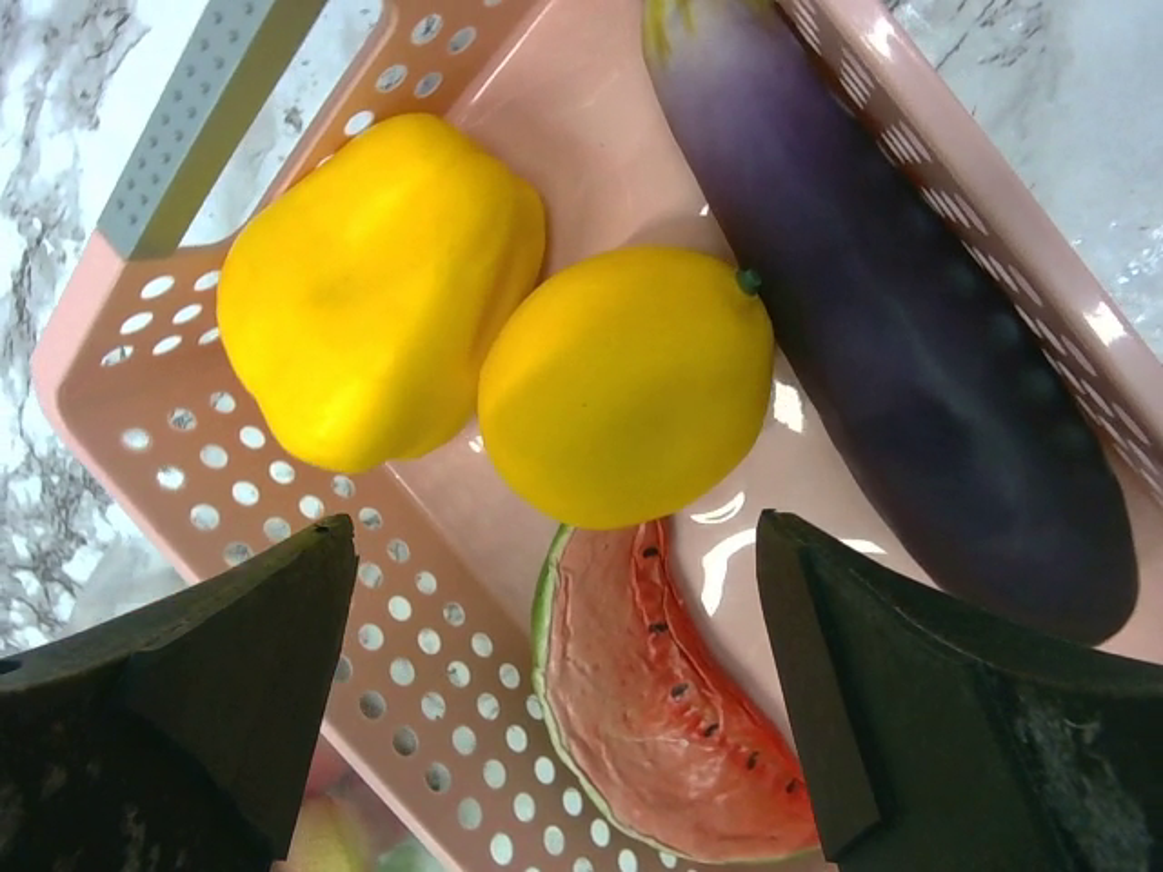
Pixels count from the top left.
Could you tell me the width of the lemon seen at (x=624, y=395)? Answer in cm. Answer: 7.5 centimetres
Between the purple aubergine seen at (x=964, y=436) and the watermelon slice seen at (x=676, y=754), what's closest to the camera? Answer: the purple aubergine
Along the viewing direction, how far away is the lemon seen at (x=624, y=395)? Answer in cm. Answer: 15.7 centimetres
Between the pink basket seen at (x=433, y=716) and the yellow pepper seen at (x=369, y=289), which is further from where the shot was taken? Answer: the pink basket
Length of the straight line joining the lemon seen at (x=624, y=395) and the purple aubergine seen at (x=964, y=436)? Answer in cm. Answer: 7.3 centimetres
